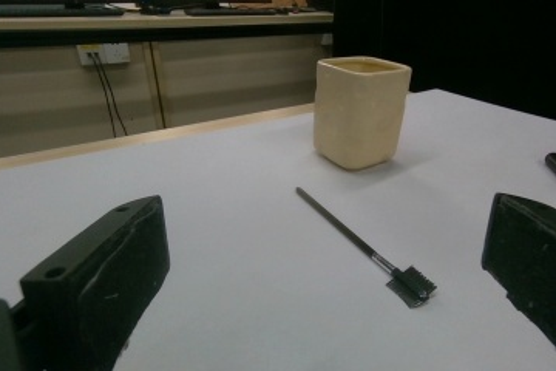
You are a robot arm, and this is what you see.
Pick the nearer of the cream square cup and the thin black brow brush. the thin black brow brush
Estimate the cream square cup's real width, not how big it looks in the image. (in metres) approximately 0.099 m
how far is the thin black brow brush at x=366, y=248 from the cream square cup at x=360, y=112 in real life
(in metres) approximately 0.145 m
